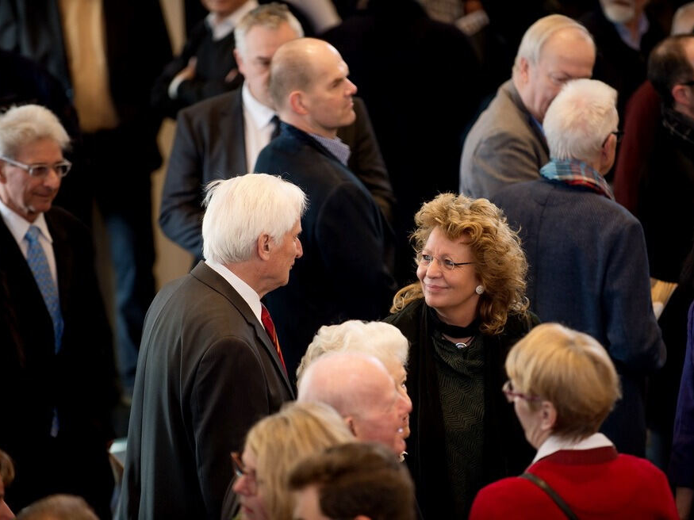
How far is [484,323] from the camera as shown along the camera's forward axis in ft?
23.7

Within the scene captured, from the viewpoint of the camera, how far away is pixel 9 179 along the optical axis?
8813 millimetres

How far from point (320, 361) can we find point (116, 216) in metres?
7.33

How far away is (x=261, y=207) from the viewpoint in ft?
22.0

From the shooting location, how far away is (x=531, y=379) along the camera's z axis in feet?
18.1

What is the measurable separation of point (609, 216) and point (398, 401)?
2.25m

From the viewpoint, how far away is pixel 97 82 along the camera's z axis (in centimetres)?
1260

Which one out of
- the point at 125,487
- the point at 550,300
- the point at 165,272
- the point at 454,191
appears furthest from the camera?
the point at 165,272

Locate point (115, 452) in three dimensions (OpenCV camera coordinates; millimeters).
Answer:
(-1049, 871, 9889)

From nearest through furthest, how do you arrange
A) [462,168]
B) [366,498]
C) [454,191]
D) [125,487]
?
[366,498], [125,487], [462,168], [454,191]

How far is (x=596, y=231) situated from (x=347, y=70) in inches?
70.0

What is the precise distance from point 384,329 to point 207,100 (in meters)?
4.16

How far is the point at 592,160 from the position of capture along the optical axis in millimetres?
8338

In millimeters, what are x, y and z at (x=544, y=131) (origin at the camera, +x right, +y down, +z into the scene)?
(784, -509, 8660)

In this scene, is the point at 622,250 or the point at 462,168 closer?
the point at 622,250

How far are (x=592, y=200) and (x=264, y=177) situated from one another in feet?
5.66

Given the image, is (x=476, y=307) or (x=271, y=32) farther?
(x=271, y=32)

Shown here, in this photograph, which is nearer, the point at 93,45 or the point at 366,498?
the point at 366,498

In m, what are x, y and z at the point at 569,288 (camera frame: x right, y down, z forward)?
(0.84, 0.11, 8.17)

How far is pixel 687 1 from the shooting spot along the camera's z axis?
1424 cm

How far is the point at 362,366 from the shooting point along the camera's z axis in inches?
224

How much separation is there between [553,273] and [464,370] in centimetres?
123

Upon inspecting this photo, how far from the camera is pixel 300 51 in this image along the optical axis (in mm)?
9212
